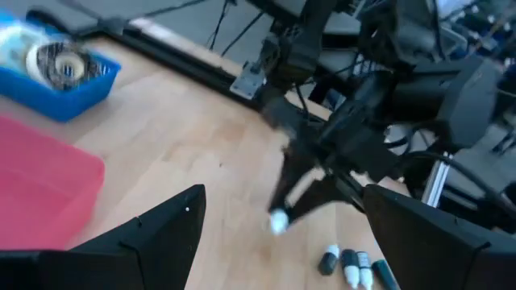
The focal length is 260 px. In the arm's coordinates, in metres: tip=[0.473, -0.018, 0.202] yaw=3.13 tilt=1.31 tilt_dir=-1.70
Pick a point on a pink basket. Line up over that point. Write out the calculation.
Pink basket: pixel (51, 173)
Where the gripper would land: below the image
Gap right in the image ≈ -0.167 m
Gap up in the image ≈ 0.122 m
Image right, in the arm's axes = (cos(yaw), sin(yaw)) = (cos(3.13), sin(3.13)) = (-1.000, 0.012)
Image up, in the arm's axes = (-sin(yaw), cos(yaw)) = (-0.012, -1.000)
Move = gap right × image right + gap up × image up = -0.167 × (-1.000, 0.012) + 0.122 × (-0.012, -1.000) = (0.166, -0.124) m
New position = tip + move = (0.473, -0.018) + (0.166, -0.124) = (0.639, -0.142) m
Distance to move = √(0.166² + (-0.124)²) = 0.207 m
Lined up before the move (within 0.02 m)? 0.207 ≥ 0.02, so no
